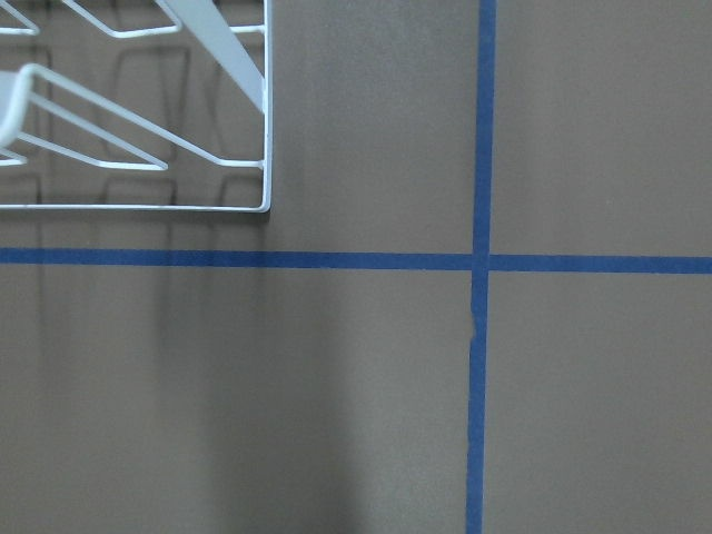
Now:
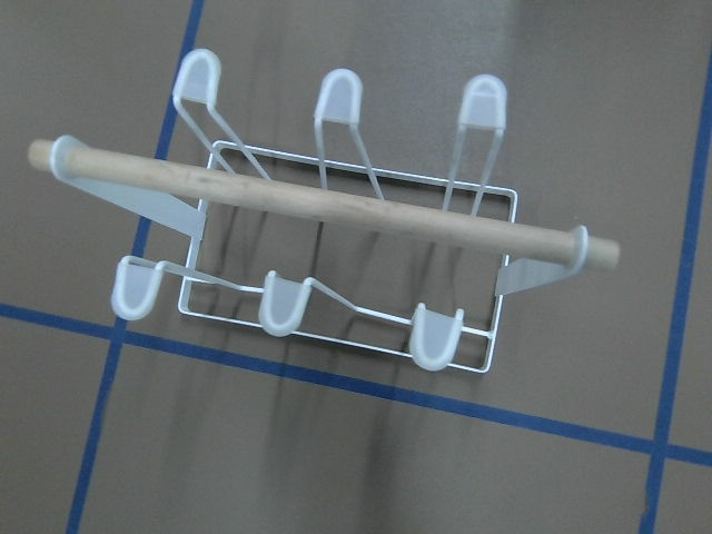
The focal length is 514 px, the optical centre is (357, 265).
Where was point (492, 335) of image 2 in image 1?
[263, 164]
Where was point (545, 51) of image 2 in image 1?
out of view
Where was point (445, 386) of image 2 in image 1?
[228, 239]
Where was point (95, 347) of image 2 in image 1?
out of view
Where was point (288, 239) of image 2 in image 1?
hidden
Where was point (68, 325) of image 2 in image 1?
out of view
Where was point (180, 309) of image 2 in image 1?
out of view
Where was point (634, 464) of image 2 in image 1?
[455, 284]
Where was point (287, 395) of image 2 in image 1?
[51, 284]
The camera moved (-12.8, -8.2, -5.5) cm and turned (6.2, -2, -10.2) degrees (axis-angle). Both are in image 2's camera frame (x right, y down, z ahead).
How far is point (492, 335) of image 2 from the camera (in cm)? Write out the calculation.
In image 1: (263, 164)
Lens distortion: small
Without the rotation = (263, 164) rotated by (-6.2, 2, 10.2) degrees = (297, 208)
Shift in x = 297 - 492 = -195 px
Pixels from centre = 297 - 357 = -60 px
Depth = (focal length * move right - pixels from centre * move ahead) / shift = (514 * (-12.8) - (-60) * (-5.5)) / (-195) = (-6579.2 - 330) / (-195) = -6909.2 / (-195) = 35.4 cm
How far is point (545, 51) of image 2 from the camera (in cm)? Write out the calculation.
In image 1: out of view, so can't triangulate
Depth by eye: about 38.5 cm
